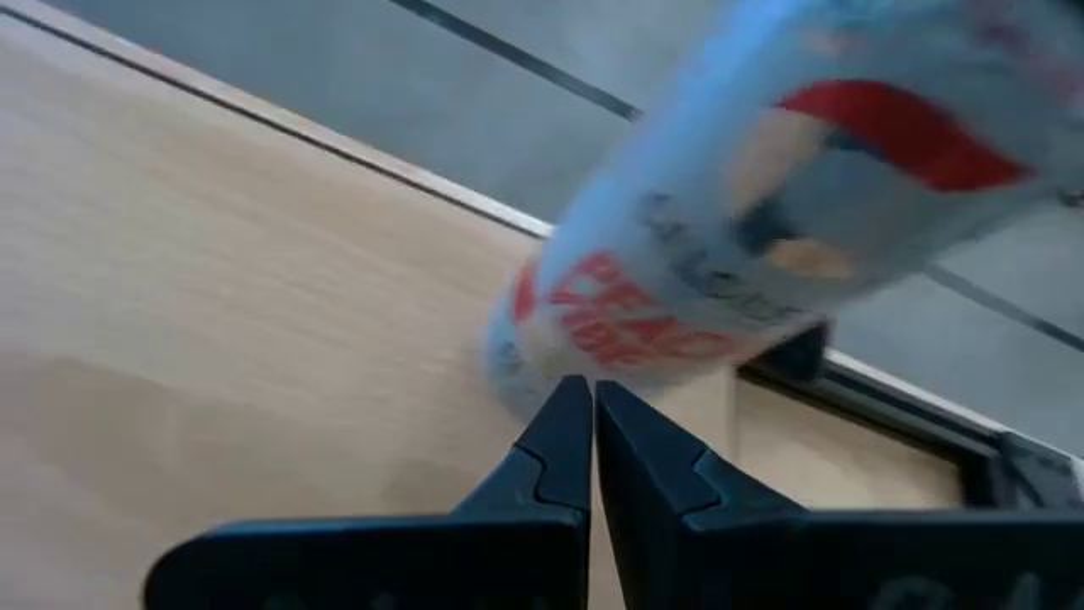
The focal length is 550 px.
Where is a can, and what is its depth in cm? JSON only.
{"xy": [859, 133], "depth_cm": 7.2}
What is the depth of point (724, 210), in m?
0.090
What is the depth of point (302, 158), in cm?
18.8
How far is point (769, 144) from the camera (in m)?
0.080
